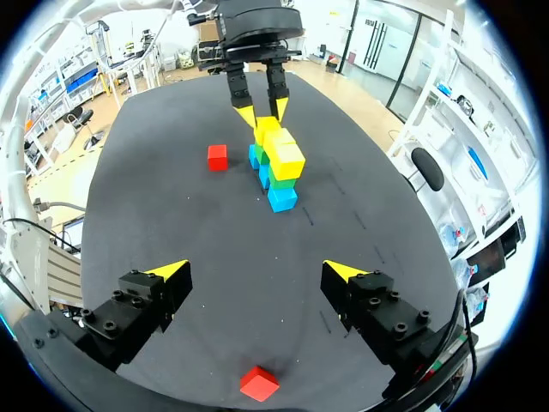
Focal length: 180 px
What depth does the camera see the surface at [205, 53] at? Approximately 205.5 centimetres.
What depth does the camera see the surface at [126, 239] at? Approximately 20.6 centimetres.
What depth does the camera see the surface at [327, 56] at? Approximately 275.2 centimetres.
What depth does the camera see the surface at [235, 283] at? Approximately 19.8 centimetres.
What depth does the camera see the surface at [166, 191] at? Approximately 25.8 centimetres.
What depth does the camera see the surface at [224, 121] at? Approximately 36.9 centimetres.
